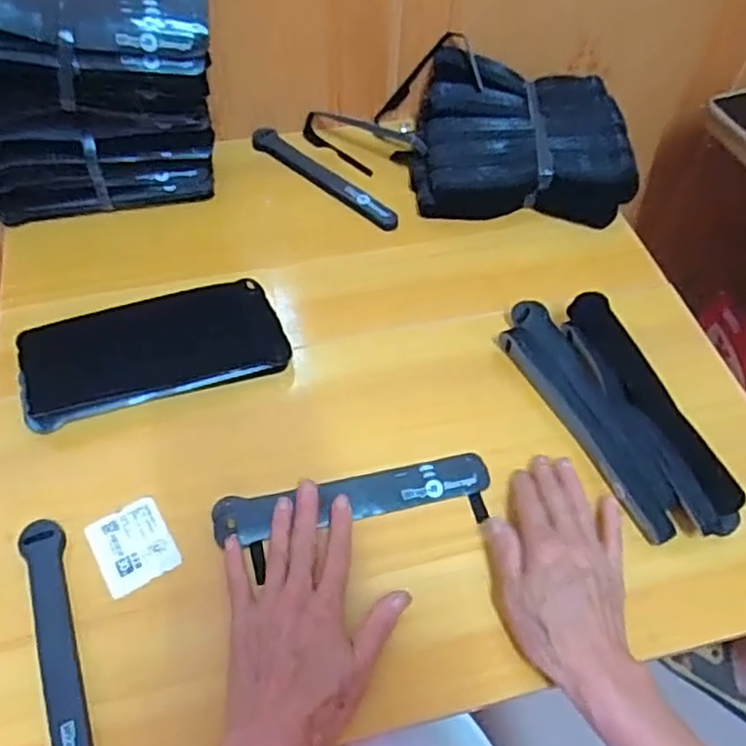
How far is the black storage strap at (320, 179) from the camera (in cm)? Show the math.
Edge pixels: (252, 132), (398, 224)
Real size ≈ 17.7 cm
Size in the image = √((398 − 252)² + (224 − 132)²) = 173 px
Focal length ≈ 680 px
Distance from the camera = focal length × real size / size in the image = 680 × 17.7 / 173 = 69.6 cm
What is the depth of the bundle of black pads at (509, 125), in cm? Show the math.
Edge pixels: (407, 165), (637, 165)
Real size ≈ 23.6 cm
Size in the image = 637 − 407 = 230 px
Distance from the camera = focal length × real size / size in the image = 680 × 23.6 / 230 = 69.8 cm
